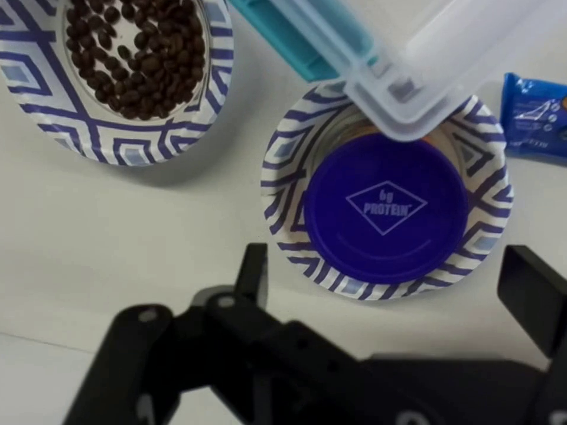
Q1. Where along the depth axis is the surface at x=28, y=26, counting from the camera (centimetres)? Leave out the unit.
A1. 27.2

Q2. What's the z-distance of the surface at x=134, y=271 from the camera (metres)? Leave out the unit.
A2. 0.355

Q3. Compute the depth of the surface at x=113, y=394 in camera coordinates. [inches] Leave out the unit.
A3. 3.3

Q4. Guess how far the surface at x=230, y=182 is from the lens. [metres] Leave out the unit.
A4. 0.310

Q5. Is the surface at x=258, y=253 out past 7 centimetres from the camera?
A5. Yes.

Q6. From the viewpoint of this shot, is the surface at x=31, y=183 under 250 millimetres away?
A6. No.

